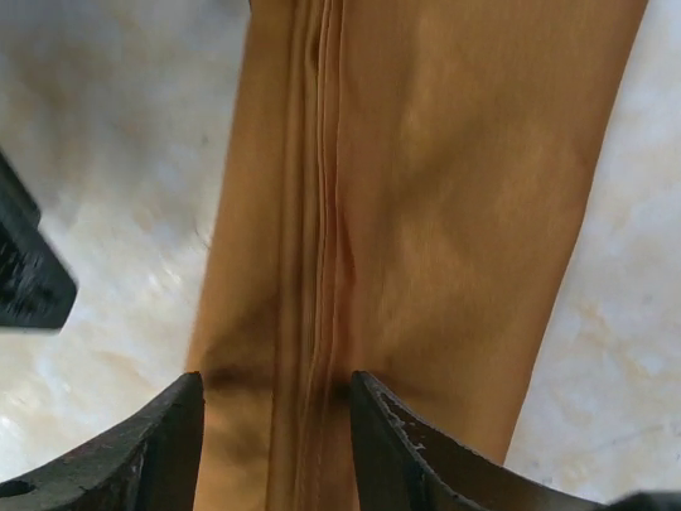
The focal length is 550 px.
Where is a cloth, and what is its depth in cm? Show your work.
Location: (421, 112)
Endpoints: (210, 264), (545, 325)
Apparent span = √((545 − 210)² + (325 − 264)²) = 341 px
Real span ≈ 9.5 cm
Depth = focal length × real span ÷ apparent span = 550 × 9.5 ÷ 341 = 15.3 cm
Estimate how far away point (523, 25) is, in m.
0.13
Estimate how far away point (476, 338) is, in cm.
15.3
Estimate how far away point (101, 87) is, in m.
0.15
